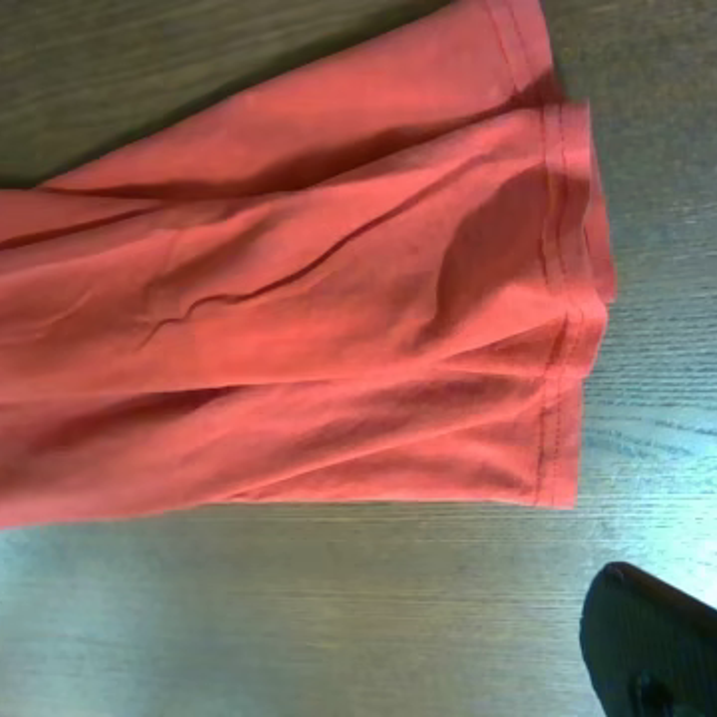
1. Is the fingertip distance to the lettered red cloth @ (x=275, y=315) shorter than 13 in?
Yes
